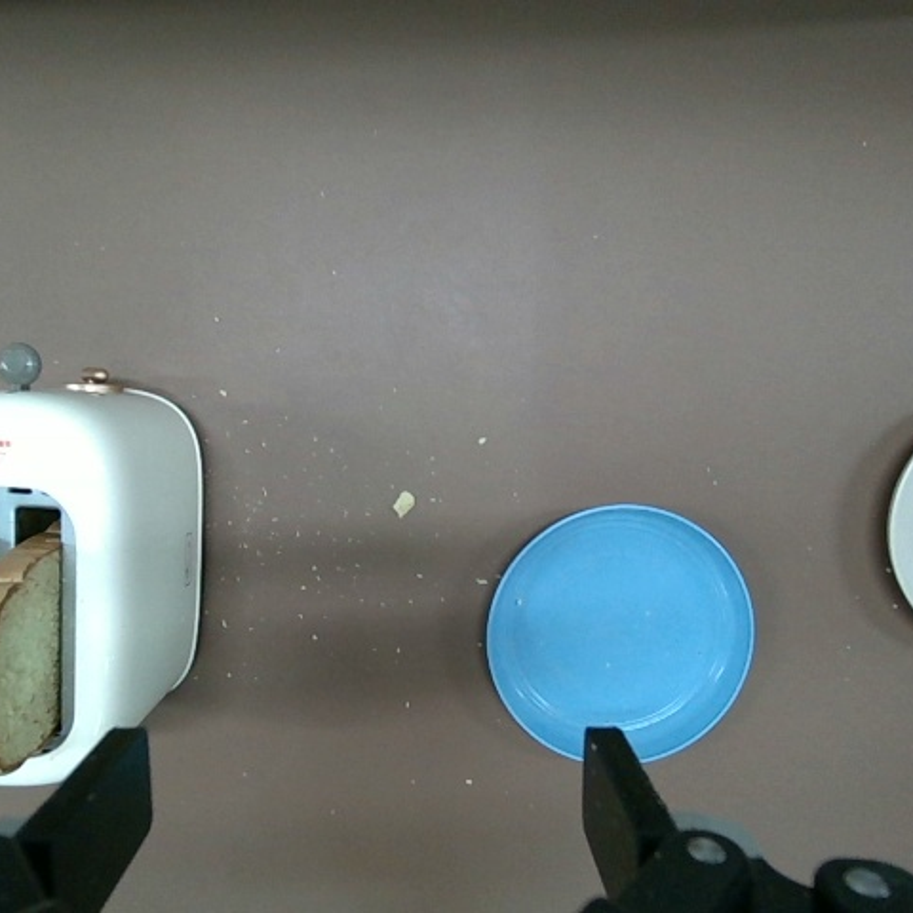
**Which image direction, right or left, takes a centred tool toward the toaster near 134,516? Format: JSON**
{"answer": "left"}

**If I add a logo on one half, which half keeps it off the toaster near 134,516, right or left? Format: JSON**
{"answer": "right"}

